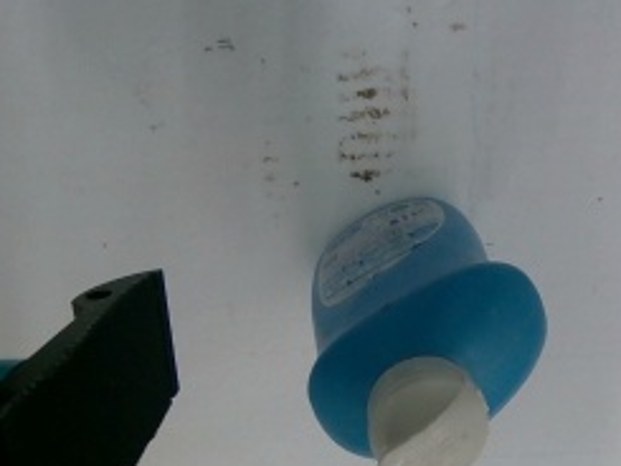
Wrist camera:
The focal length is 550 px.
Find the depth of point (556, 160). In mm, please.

~310 millimeters

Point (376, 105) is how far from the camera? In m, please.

~0.309 meters

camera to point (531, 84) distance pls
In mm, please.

~302 millimeters

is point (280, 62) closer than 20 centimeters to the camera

no

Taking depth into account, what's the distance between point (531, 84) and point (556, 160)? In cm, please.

~4.6 centimeters

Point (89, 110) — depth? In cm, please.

~31.9 centimeters

